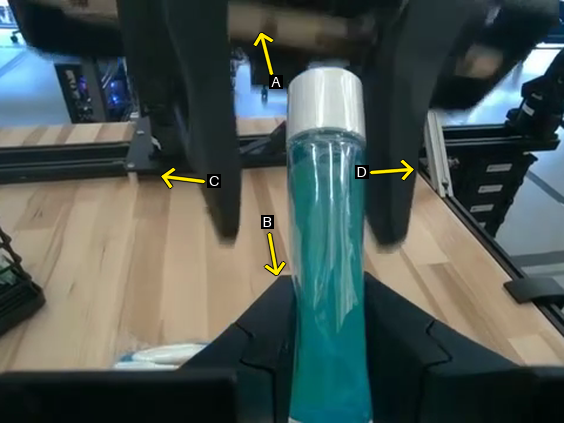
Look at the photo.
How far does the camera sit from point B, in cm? 39.8 cm
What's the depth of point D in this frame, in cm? 10.6 cm
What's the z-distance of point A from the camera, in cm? 13.5 cm
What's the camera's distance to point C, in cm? 54.2 cm
